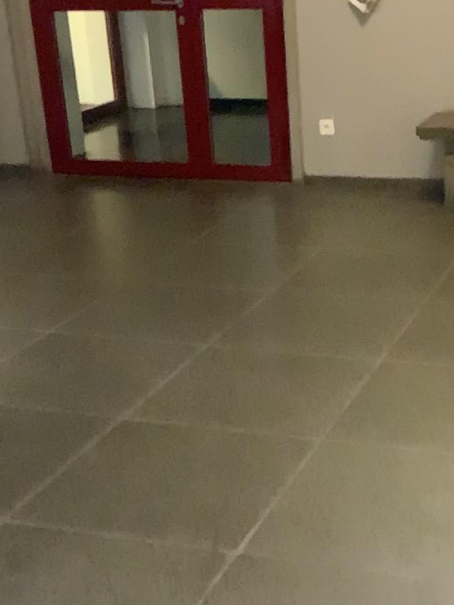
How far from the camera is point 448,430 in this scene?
11.1ft

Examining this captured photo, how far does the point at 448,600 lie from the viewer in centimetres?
255

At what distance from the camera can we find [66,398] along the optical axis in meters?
3.84

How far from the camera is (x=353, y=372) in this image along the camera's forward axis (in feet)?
12.7

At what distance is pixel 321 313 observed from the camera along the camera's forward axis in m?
4.46

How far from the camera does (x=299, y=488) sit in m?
3.12

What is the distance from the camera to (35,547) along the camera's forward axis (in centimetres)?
295
